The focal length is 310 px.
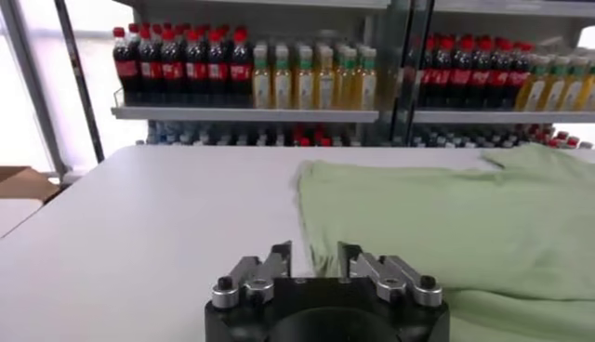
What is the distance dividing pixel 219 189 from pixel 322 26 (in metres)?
1.027

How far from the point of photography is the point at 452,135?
1250 mm

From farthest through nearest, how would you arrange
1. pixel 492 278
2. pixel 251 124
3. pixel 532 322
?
pixel 251 124 > pixel 492 278 > pixel 532 322

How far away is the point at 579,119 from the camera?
3.690ft

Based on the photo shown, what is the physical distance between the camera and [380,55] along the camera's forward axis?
101.9 centimetres

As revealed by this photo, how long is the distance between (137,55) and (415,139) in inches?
41.43

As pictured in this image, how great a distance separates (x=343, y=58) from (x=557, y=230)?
803 millimetres

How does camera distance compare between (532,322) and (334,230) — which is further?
(334,230)

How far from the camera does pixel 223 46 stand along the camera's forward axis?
0.955 metres

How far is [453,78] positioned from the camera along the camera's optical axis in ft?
3.466

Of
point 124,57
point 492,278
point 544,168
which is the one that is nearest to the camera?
point 492,278

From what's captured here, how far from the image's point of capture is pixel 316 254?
30.4 cm

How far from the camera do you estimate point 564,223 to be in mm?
374

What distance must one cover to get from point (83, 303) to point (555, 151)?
745 millimetres

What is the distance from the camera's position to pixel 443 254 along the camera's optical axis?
31.4cm

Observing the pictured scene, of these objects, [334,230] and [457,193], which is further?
[457,193]

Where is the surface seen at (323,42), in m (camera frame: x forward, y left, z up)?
(1.163, -0.091, 0.502)

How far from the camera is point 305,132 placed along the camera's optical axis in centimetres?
117.8

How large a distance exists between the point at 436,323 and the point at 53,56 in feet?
6.318

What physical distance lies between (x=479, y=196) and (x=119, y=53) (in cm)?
102.1

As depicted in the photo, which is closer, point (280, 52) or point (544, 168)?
point (544, 168)

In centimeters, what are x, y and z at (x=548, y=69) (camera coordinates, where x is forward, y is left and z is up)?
(108.5, -89.4, 37.6)

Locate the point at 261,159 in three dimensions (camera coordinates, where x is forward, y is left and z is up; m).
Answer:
(0.502, 0.063, 0.024)
